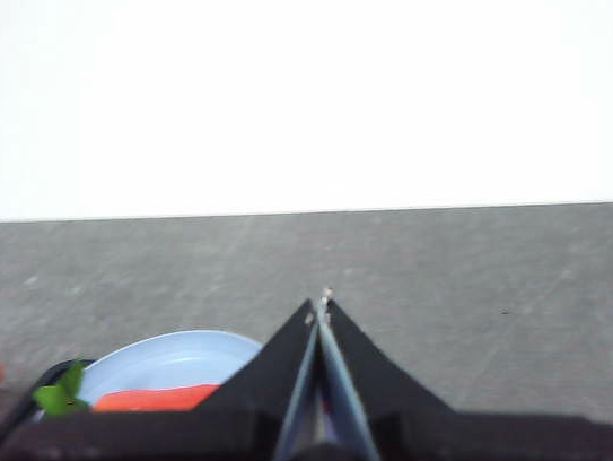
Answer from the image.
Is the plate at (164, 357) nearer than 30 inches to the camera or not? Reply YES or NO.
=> YES.
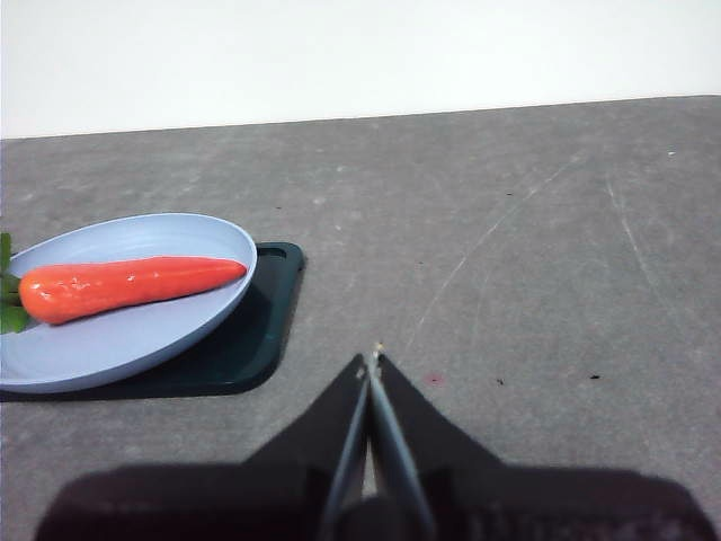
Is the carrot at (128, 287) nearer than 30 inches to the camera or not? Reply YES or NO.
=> YES.
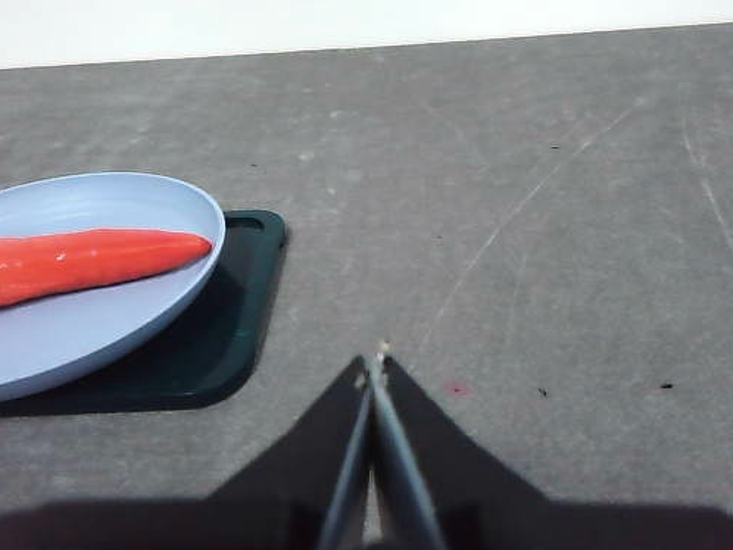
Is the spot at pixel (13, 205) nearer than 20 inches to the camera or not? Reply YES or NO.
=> YES.
